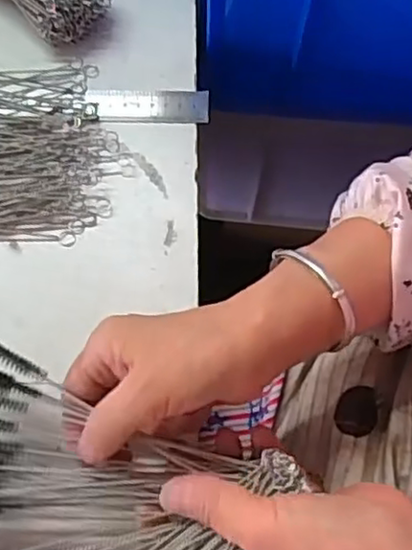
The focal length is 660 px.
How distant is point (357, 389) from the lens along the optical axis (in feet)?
1.344

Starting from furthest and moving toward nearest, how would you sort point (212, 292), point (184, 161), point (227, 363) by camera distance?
1. point (212, 292)
2. point (184, 161)
3. point (227, 363)

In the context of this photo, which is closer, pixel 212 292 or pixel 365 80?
pixel 365 80

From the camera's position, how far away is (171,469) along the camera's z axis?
0.345 metres

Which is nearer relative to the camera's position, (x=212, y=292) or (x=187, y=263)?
(x=187, y=263)

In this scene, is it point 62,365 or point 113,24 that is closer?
point 62,365

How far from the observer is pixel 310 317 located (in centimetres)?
32.8

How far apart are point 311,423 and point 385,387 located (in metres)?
0.050

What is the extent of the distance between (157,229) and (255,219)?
0.368 m

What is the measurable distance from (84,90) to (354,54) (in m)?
0.199

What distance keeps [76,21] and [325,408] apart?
0.312 meters

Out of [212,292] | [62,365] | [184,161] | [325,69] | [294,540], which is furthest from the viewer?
[212,292]

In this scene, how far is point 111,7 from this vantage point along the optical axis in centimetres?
48.2

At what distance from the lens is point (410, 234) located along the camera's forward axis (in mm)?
333

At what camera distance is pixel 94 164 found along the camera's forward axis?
0.440 m

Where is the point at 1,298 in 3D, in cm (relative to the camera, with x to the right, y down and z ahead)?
(-13.1, 1.5, 41.5)

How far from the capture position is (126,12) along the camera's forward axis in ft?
1.590

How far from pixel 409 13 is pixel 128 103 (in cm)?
20.0

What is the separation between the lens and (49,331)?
41.0cm

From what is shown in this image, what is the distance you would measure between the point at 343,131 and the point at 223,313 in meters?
0.317

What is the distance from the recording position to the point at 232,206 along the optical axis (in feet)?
2.543

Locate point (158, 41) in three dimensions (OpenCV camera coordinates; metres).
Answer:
(-0.035, -0.174, 0.479)

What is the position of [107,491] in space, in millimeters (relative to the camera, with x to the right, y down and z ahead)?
(-50, 109, 342)
